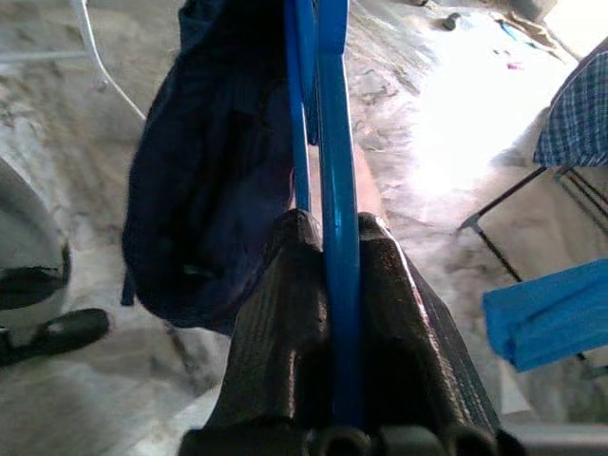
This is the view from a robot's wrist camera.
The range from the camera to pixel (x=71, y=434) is 61.0 centimeters.
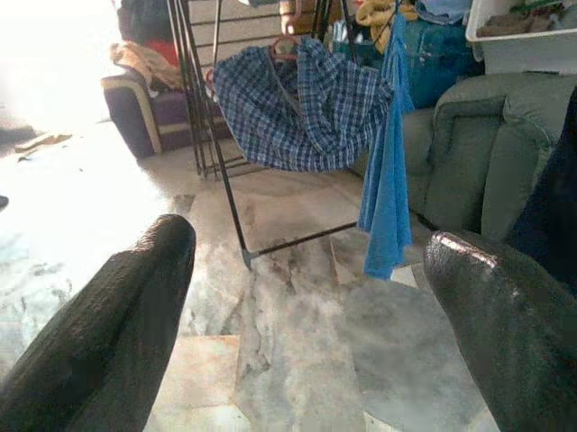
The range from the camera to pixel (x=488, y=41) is 102.6 centimeters.
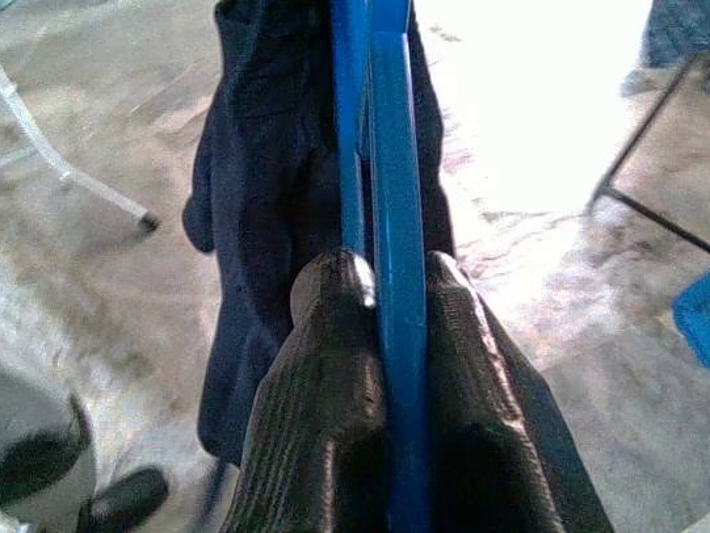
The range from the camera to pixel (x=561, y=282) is 101.2 centimeters.
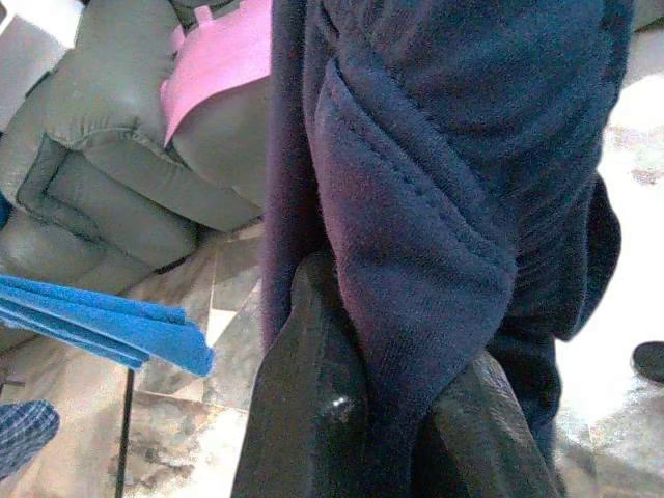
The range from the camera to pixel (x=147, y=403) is 107.8 centimeters.
